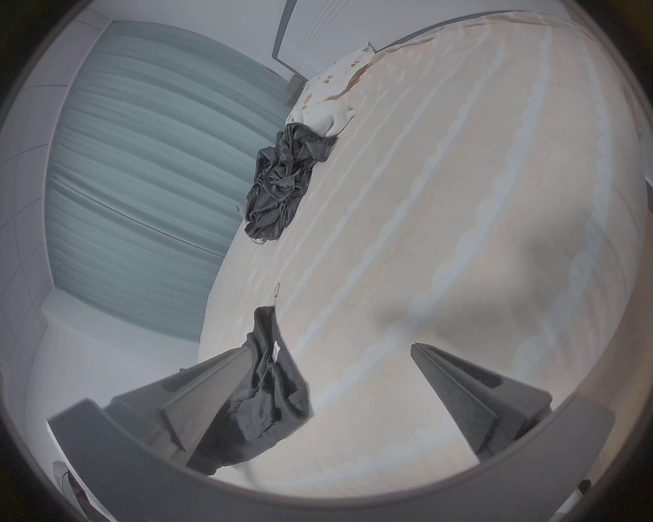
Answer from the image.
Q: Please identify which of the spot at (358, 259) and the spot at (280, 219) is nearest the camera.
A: spot at (358, 259)
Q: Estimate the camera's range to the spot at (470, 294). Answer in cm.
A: 9.6
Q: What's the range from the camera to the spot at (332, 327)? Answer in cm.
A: 18.4
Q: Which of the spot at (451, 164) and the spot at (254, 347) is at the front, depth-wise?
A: spot at (451, 164)
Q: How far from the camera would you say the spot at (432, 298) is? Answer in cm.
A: 11.6
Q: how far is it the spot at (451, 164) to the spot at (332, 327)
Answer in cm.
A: 20.4
